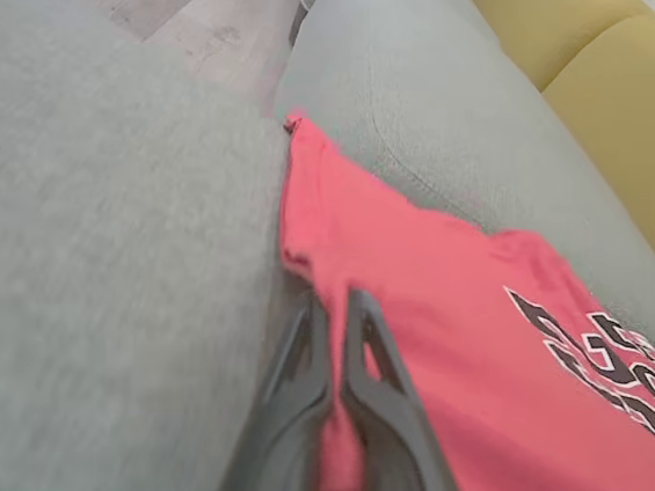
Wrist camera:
Quick one: how much further out is the spot at pixel (647, 127) than the spot at pixel (130, 127), in metres?
Answer: 0.897 m
Depth estimate for the pale back cushion near (426, 112), please. Use metres.
Answer: 0.581 m
how far away is the spot at pixel (512, 220) from the pale back cushion near (426, 112)
Use metres.
Answer: 0.143 m
Given the spot at pixel (269, 241) and the spot at pixel (619, 33), return the one farther from the camera.
Answer: the spot at pixel (619, 33)
Is it the case that the spot at pixel (512, 220) is closer to the camera than the spot at pixel (422, 448)?
Answer: no
Give me the depth of the spot at pixel (57, 281). Use metres.
Answer: 0.134 m
Estimate how far the spot at pixel (57, 281) lies from the spot at pixel (619, 33) in the physical scene. Use metres.
Answer: 1.556 m
